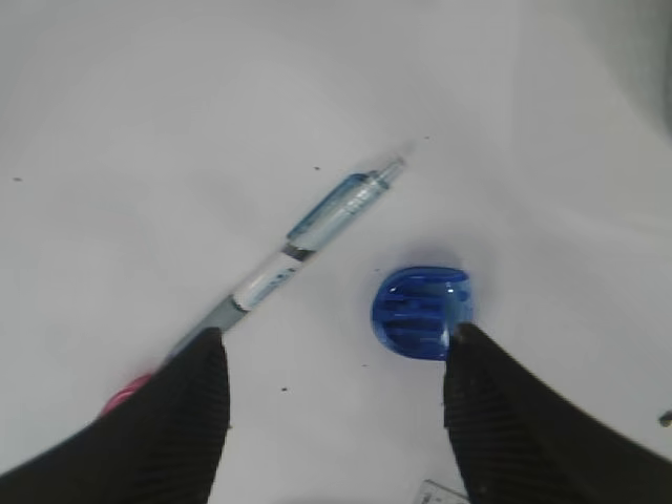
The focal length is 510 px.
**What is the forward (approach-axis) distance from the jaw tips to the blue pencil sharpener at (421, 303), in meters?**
0.081

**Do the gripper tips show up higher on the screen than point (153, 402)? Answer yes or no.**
yes

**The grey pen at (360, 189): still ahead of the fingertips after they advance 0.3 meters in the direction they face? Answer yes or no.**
no

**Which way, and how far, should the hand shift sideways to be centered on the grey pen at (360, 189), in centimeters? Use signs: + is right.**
1.4

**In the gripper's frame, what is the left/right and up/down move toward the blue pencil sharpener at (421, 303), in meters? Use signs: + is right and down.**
(0.038, 0.042)

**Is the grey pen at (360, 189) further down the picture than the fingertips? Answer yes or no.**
no

